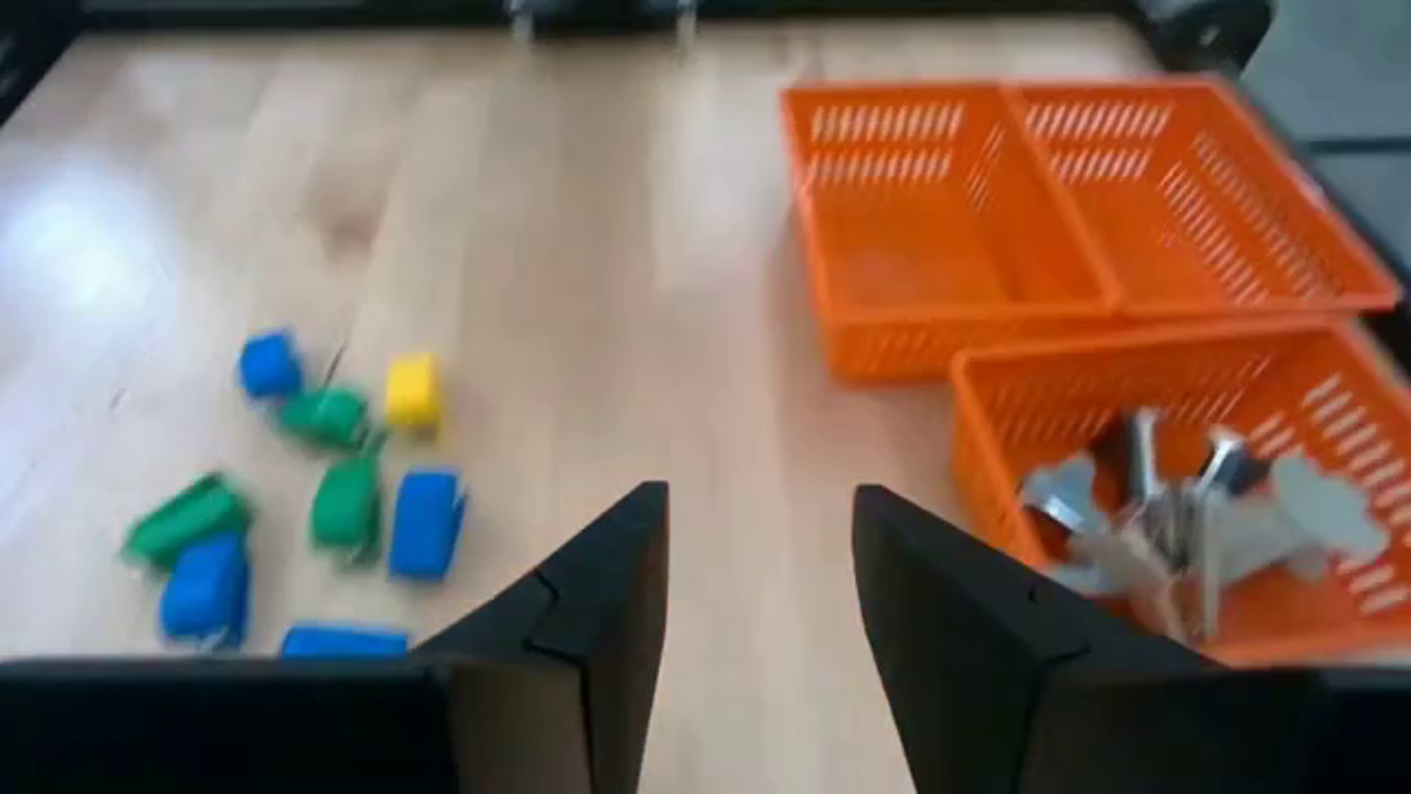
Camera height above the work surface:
25 centimeters.
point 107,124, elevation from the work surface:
0 centimeters.
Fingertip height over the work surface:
15 centimeters.
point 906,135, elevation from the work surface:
3 centimeters.
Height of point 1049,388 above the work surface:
4 centimeters.
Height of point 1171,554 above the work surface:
2 centimeters.
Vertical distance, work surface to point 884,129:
3 centimeters.
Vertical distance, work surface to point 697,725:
0 centimeters.
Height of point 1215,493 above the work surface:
3 centimeters.
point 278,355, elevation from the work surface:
2 centimeters.
